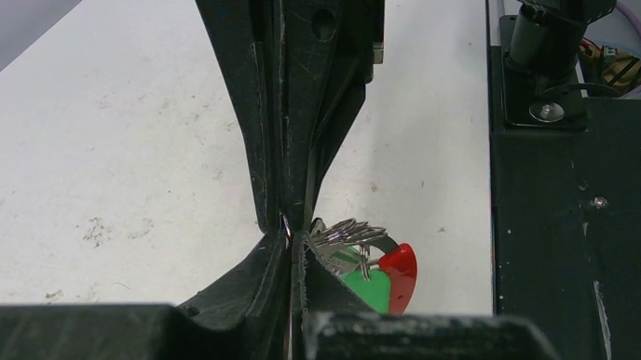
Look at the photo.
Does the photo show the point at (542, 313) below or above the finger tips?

The point at (542, 313) appears below the finger tips in the photo.

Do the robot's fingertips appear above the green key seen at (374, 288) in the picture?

Yes.

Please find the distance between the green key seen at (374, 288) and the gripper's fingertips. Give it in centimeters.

My estimate: 5.9 centimetres.

